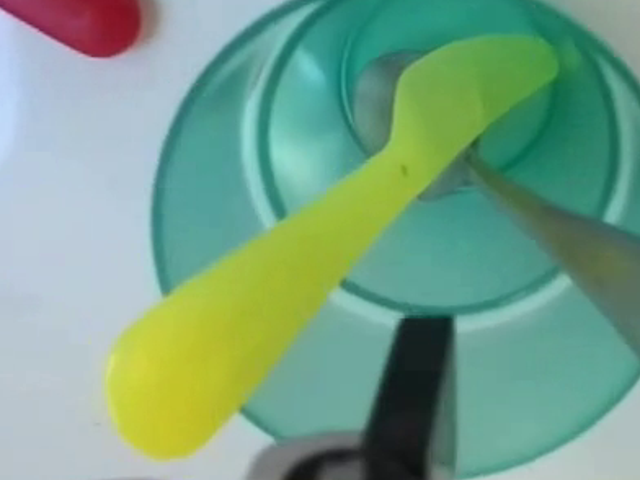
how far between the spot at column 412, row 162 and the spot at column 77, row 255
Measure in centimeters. approximately 13.9 centimeters
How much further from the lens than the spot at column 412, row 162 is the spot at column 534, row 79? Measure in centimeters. approximately 5.4 centimeters
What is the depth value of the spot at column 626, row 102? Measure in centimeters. approximately 31.3 centimeters
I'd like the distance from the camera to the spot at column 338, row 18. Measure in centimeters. approximately 32.1 centimeters
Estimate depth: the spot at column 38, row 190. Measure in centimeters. approximately 35.2 centimeters
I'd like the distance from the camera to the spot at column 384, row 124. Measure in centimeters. approximately 31.1 centimeters
